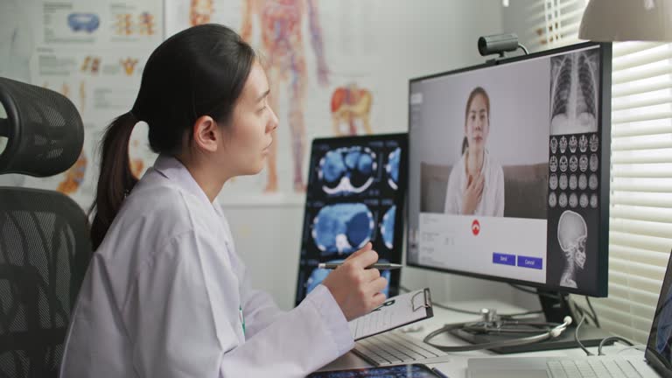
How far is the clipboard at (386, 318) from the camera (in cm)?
125.3
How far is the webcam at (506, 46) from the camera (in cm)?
144.0
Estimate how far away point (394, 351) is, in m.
1.226
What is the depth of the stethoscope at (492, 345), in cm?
136.4
